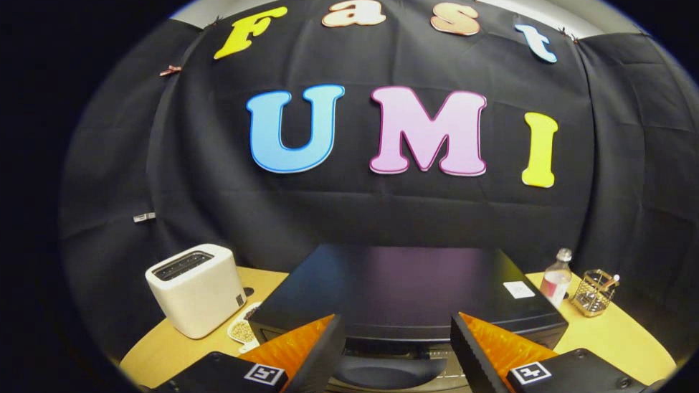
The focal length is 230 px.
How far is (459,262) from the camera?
289 mm

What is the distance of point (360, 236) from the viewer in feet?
2.288

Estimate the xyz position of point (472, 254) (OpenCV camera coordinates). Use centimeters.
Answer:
(18.5, 10.1, 31.1)

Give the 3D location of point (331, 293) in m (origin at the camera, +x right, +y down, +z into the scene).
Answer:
(-0.023, 0.119, 0.236)

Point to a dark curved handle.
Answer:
(387,371)

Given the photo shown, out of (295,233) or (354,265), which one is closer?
(354,265)

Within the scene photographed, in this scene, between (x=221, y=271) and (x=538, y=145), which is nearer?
(x=221, y=271)

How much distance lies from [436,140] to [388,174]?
0.606ft

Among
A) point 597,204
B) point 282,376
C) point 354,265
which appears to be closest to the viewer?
point 282,376

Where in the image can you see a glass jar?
(593,292)

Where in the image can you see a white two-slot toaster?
(196, 288)

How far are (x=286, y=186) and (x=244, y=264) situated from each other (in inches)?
13.73

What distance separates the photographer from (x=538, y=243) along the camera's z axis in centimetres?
64.8

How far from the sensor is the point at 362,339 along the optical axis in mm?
158

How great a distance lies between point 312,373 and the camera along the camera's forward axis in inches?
2.82

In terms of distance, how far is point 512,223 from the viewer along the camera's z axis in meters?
0.650

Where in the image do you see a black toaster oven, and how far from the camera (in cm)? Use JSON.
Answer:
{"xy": [405, 292], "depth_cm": 22.7}

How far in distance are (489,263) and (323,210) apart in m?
0.509

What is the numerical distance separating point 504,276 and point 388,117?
0.577 m

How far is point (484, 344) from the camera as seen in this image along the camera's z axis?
0.248 feet

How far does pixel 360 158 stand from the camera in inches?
26.59
